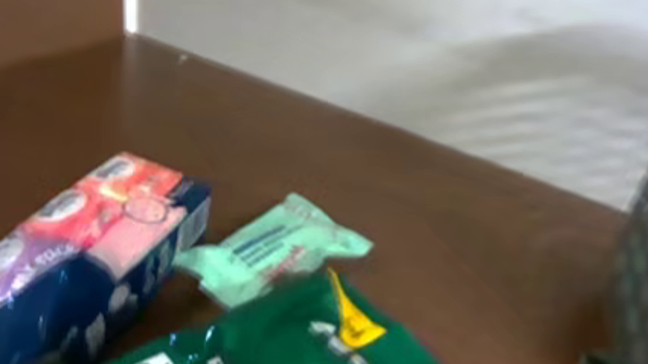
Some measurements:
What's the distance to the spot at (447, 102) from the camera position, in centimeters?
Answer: 60.1
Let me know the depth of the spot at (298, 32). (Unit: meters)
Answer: 0.639
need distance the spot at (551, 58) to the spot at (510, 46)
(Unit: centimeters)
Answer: 4.6
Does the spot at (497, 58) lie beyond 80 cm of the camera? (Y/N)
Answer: N
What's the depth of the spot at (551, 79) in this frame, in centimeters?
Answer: 54.8
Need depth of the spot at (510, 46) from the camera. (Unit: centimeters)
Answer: 55.0
